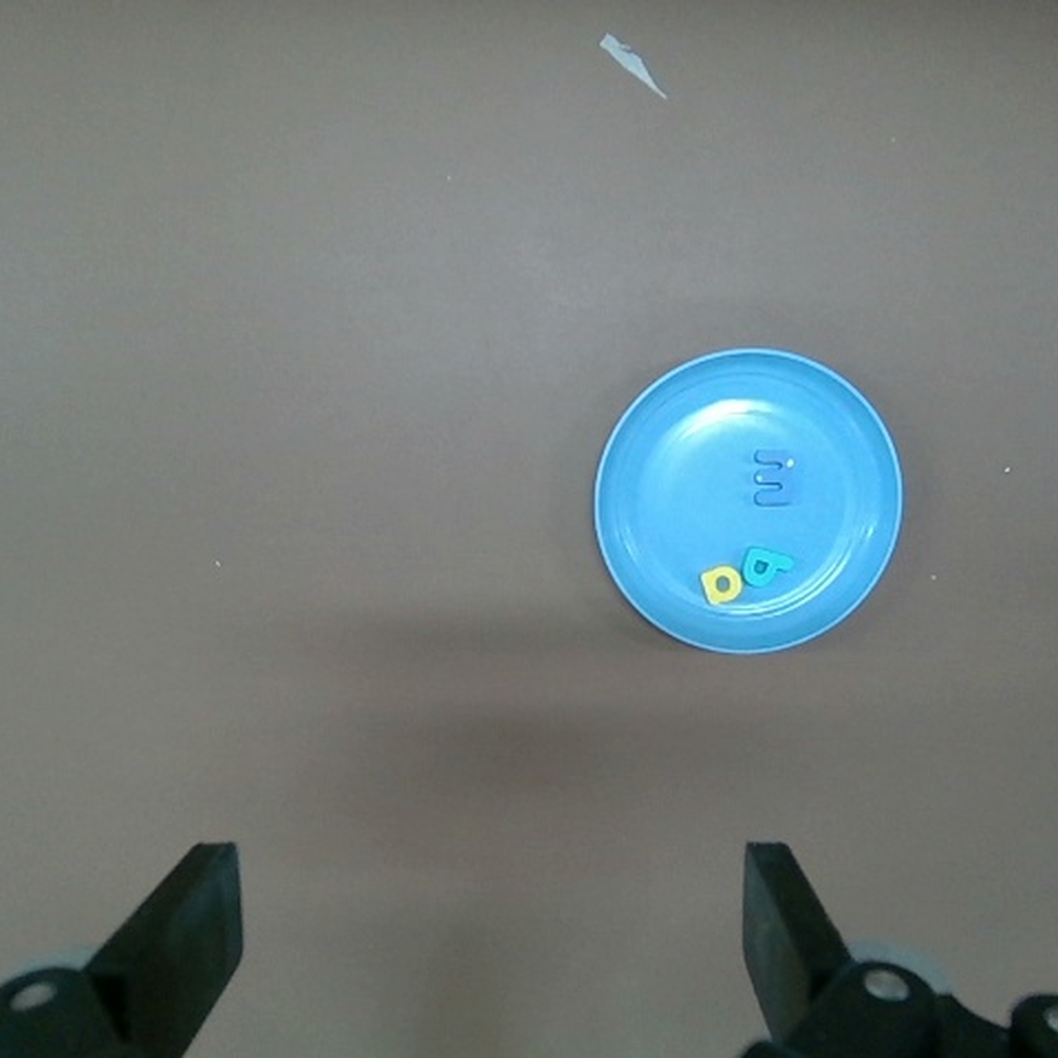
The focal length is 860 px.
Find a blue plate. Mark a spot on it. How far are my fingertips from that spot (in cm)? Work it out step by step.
Where the fingertips would meet: pixel (495, 861), depth ≈ 16.4 cm
Blue plate: pixel (750, 450), depth ≈ 56.2 cm
Ahead = object depth - fingertip depth = 56.2 - 16.4 = 39.8 cm
Right of the fingertips ≈ 14.3 cm
Down from the fingertips ≈ -12.0 cm
Straight-line distance = √(ahead² + right² + down²) = √(39.8² + 14.3² + (-12.0)²) = 44.0 cm
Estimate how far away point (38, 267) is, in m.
0.567
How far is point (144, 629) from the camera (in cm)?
59.7
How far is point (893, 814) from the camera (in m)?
0.597
